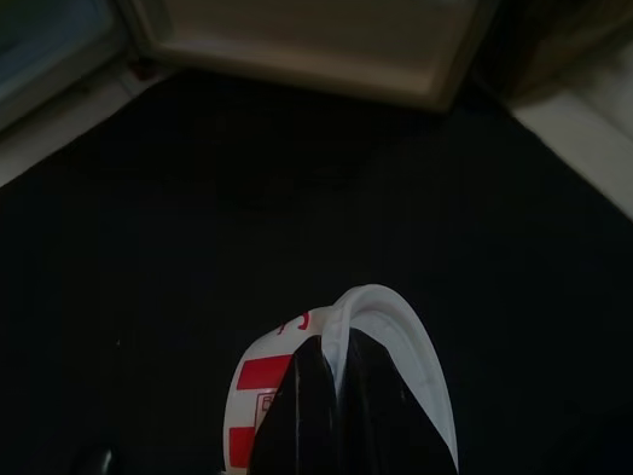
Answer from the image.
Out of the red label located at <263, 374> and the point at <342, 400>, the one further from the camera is the red label located at <263, 374>.
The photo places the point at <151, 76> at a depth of 87.9 centimetres.
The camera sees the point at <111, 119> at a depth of 85.0 centimetres.
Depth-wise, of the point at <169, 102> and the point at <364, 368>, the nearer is the point at <364, 368>.
